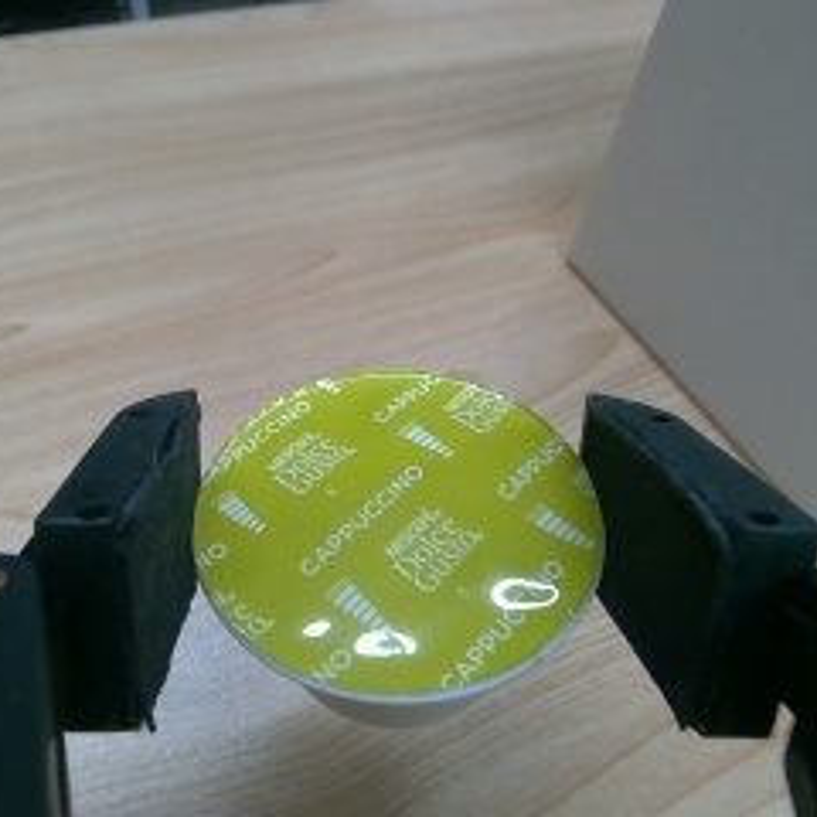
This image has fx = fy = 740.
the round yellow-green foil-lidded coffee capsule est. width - 1.9 inches.
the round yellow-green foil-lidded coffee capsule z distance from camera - 3.4 inches.
